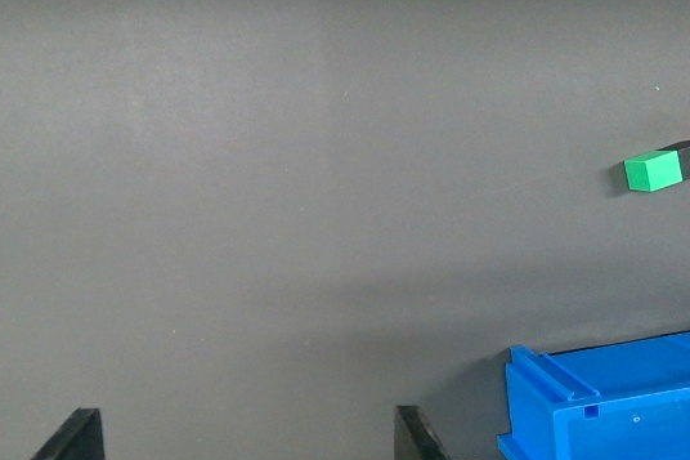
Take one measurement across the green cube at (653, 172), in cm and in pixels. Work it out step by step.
Physical span ≈ 4.3 cm
Opposite edges: (649, 152), (657, 190)
Span in pixels = √((657 - 649)² + (190 - 152)²) = 39 px
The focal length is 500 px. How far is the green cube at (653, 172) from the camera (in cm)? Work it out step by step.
Distance = focal length × physical span / span in pixels = 500 × 4.3 / 39 = 55.1 cm
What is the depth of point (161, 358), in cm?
60.6
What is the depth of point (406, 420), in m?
0.138
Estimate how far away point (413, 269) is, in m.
0.588
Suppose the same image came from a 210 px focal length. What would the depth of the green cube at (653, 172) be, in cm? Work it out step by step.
Distance = focal length × physical span / span in pixels = 210 × 4.3 / 39 = 23.2 cm
